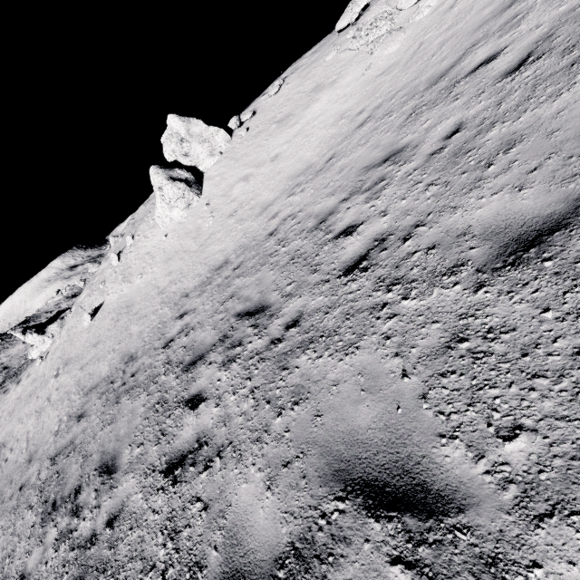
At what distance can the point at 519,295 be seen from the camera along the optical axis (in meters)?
2.49

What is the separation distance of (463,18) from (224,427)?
10.9m

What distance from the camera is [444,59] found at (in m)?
6.93

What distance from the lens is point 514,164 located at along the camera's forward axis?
345cm

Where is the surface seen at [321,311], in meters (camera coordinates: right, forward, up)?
(0.48, 4.46, -0.33)

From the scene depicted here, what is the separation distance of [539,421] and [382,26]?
14.1m

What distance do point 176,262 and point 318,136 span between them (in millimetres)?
7637

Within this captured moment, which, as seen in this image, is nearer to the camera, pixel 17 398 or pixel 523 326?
pixel 523 326

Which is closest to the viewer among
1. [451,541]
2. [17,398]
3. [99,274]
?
[451,541]

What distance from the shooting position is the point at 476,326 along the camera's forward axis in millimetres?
2605

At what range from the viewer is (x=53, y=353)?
15.4 m

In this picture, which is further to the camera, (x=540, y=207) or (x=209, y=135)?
(x=209, y=135)

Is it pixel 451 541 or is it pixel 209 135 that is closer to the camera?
pixel 451 541

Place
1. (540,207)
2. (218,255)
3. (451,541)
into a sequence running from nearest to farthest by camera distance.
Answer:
(451,541)
(540,207)
(218,255)

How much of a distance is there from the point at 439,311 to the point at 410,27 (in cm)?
1186

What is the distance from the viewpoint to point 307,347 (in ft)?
13.5

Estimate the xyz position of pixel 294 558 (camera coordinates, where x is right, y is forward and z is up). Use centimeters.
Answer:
(3, 239, -222)

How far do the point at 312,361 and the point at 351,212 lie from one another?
3.23 metres

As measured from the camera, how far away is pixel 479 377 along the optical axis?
91.3 inches

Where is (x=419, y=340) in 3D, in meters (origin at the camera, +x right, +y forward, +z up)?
(1.30, 2.93, -0.51)

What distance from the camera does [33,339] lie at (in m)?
21.5

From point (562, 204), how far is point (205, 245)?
1073cm

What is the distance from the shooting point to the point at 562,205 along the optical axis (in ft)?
8.86
